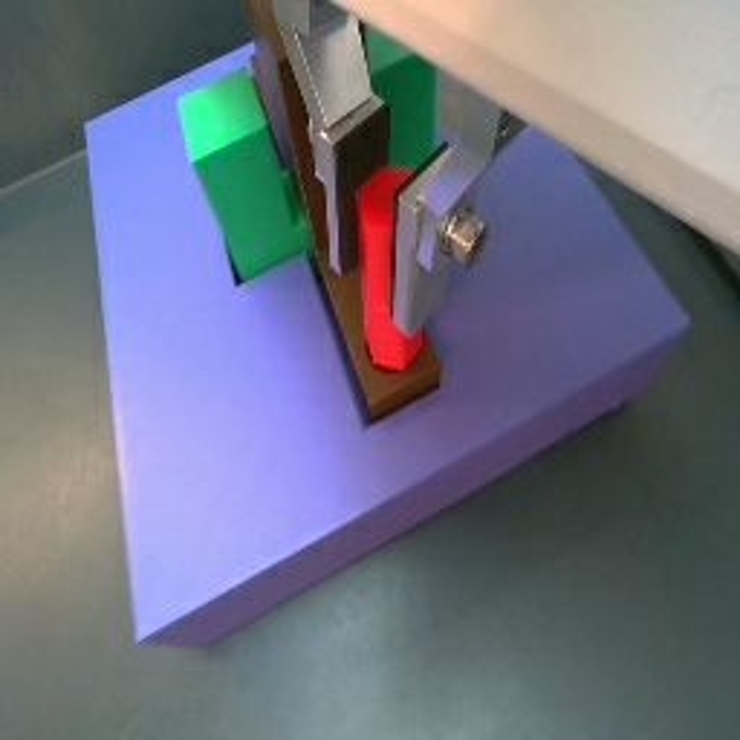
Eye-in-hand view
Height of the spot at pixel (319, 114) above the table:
5.1 in
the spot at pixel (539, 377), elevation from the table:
2.1 in
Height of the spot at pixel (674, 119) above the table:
6.9 in
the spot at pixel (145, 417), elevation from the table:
2.1 in
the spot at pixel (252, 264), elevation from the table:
2.3 in
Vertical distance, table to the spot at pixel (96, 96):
0.9 in
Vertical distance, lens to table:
8.6 in
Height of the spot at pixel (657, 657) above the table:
0.0 in
